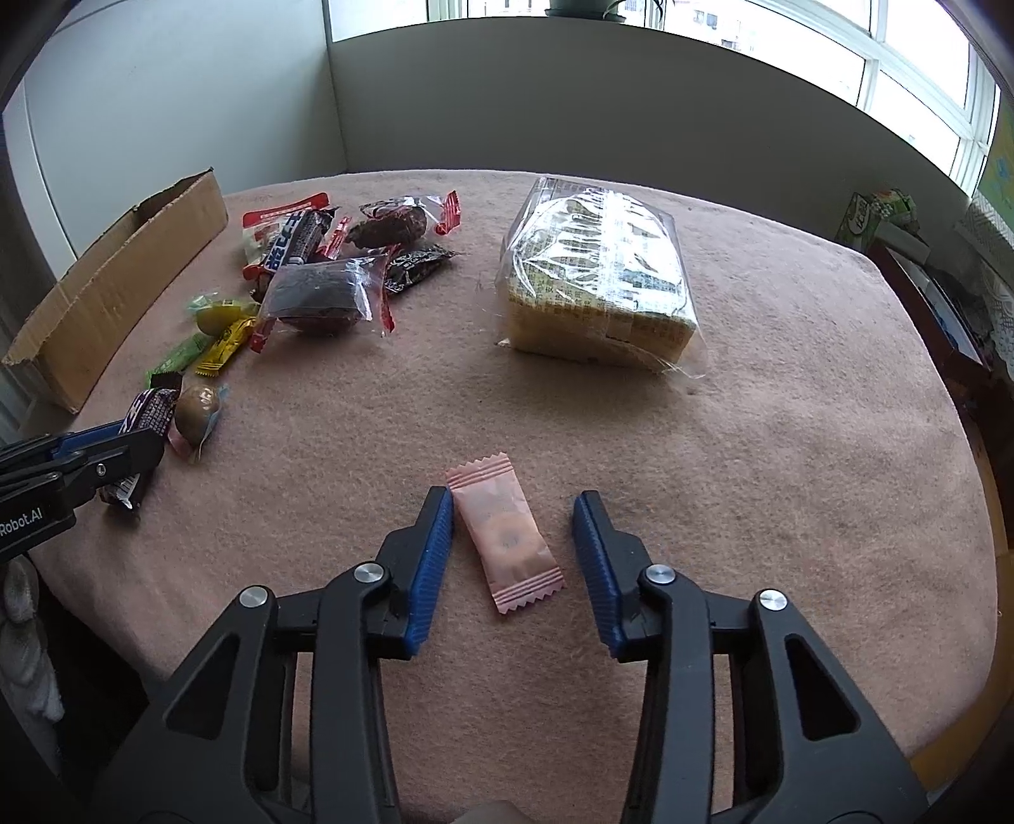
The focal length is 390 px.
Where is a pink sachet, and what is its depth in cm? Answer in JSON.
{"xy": [523, 573], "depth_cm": 10.6}
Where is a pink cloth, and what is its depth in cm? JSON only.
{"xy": [815, 470], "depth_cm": 12.4}
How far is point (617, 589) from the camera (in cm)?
7.2
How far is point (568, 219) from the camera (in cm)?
16.6
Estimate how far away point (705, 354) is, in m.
0.166
